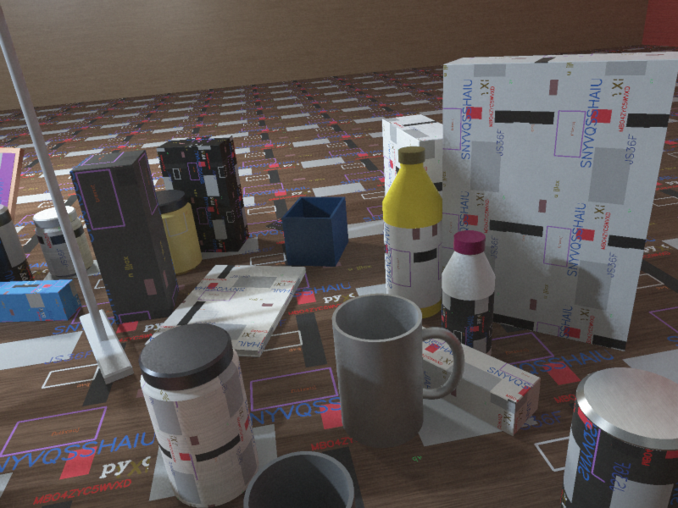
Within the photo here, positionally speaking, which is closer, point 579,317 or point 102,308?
point 579,317

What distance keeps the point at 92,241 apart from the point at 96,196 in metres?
0.059

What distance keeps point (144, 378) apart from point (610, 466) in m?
0.312

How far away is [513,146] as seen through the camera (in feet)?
1.703

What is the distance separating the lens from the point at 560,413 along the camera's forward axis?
474mm

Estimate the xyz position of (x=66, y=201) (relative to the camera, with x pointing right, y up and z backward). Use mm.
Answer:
(-621, 119, -1184)

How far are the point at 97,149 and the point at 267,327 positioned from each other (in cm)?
133.1

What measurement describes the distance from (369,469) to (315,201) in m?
0.488

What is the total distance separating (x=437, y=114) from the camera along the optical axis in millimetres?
1754

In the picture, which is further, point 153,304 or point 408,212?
point 153,304

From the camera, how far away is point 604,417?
1.043 feet

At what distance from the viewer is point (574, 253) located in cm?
53.1

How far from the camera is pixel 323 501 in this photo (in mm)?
370

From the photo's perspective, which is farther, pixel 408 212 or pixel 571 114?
pixel 408 212

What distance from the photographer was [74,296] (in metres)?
0.711

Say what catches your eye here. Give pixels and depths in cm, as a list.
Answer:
- box (208, 188): 81.3 cm
- bin (315, 233): 76.2 cm
- bottle (469, 292): 50.1 cm

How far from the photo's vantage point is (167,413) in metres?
0.366

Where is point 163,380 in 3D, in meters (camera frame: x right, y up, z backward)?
(-0.121, -0.087, -0.357)
